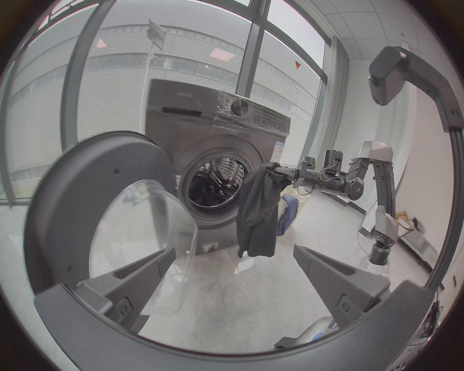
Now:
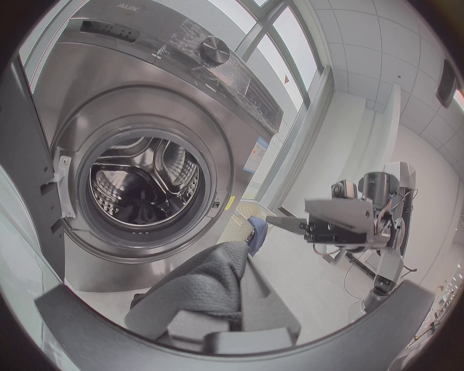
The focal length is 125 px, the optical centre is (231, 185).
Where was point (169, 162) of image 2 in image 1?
[219, 164]
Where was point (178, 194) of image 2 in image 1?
[228, 185]
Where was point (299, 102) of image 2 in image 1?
[316, 81]
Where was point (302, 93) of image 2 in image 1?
[317, 71]
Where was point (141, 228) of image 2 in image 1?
[213, 208]
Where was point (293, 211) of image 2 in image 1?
hidden
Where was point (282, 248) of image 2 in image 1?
[318, 223]
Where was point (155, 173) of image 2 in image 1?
[211, 173]
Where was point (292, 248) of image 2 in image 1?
[329, 223]
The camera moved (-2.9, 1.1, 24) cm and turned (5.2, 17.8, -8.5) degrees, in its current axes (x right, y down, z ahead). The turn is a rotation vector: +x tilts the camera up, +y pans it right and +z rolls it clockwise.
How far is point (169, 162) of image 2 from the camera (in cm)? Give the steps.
In image 1: (219, 164)
Lens distortion: too large to triangulate
Depth ≈ 51.0 cm
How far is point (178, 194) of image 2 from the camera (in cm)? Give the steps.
In image 1: (228, 185)
Lens distortion: small
Corrected for the turn = (228, 185) rotated by (-5.2, -17.8, 8.5) degrees = (187, 193)
Parallax in x = 187 − 178 = 9 px, too small to triangulate
Depth ≈ 61.6 cm
